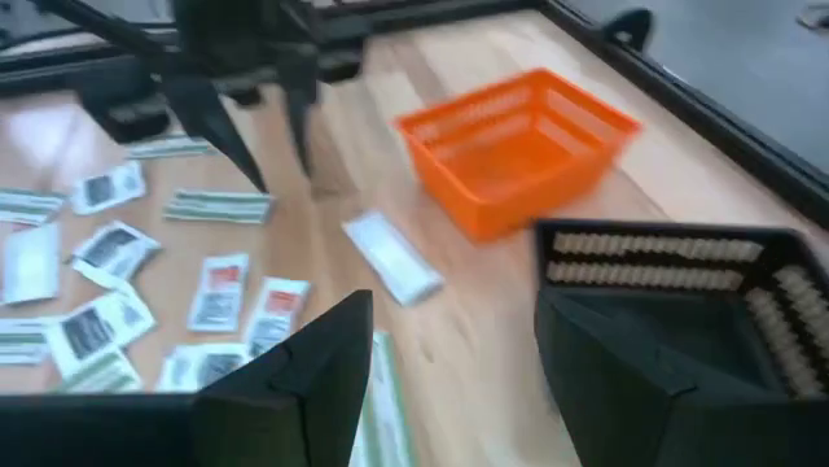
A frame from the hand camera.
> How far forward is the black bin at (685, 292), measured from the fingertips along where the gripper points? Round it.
About 15 cm.
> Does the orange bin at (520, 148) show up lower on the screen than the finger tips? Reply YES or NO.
NO.
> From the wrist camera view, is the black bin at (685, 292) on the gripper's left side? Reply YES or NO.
NO.
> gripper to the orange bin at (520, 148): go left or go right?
Right.
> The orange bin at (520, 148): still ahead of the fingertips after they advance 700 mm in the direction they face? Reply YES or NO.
NO.
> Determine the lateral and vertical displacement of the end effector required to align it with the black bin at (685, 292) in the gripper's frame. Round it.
Right by 17 cm, then down by 8 cm.
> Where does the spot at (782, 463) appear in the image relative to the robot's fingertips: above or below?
Below.
